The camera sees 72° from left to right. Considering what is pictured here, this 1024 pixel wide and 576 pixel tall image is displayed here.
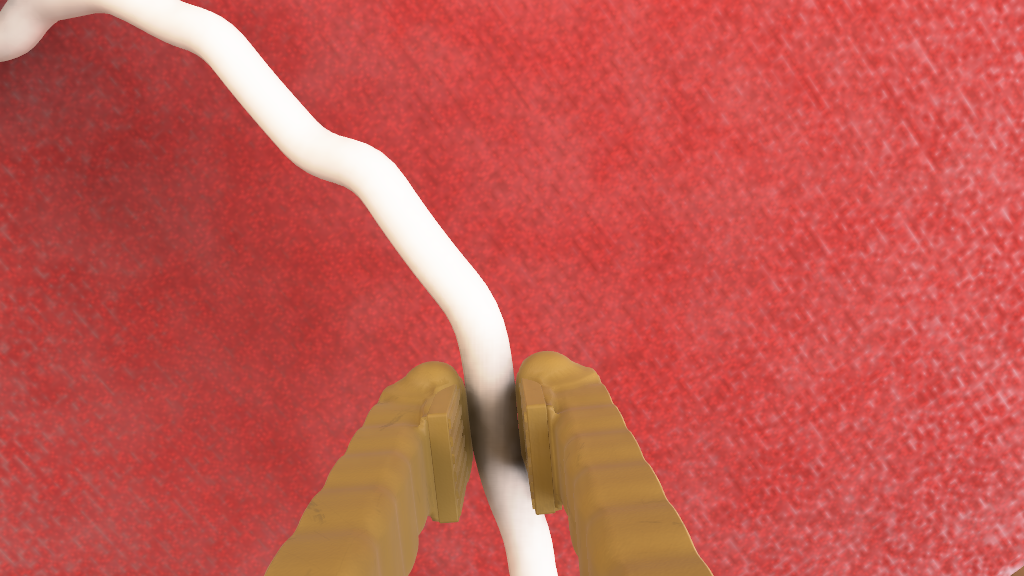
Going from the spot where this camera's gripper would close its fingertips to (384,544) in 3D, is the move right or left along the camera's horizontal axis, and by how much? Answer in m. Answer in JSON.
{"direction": "left", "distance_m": 0.020}

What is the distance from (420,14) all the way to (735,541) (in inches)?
12.86

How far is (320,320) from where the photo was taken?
1.183ft

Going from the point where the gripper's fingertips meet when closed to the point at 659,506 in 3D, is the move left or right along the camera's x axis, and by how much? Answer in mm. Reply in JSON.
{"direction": "right", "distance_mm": 34}

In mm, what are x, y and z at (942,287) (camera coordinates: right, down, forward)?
(232, 0, 377)

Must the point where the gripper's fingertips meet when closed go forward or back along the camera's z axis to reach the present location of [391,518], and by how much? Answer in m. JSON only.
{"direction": "back", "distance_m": 0.082}

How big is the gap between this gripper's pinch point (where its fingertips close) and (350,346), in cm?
15.6

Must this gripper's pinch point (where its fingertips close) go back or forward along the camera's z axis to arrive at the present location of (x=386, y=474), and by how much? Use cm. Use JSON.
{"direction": "back", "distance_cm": 6.8}

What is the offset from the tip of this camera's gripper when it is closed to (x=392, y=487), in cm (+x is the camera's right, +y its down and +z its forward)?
(-2.1, 0.1, -7.1)

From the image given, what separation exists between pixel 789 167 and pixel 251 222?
10.89 inches

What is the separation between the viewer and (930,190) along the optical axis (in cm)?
36.9

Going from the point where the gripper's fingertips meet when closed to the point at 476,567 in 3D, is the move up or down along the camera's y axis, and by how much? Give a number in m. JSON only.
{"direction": "down", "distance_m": 0.109}

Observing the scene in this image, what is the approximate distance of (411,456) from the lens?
0.589 ft

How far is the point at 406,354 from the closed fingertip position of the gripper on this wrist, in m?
0.145

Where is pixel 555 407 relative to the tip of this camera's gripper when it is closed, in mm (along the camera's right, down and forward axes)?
(18, -10, -30)

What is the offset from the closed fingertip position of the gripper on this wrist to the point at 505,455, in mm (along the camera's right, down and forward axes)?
(4, 10, -5)

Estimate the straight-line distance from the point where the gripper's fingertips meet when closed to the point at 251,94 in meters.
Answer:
0.136

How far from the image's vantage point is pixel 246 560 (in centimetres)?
37.6

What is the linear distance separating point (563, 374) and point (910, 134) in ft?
0.867

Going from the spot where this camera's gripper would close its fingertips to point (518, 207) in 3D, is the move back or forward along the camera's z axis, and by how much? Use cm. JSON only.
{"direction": "forward", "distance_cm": 12.9}
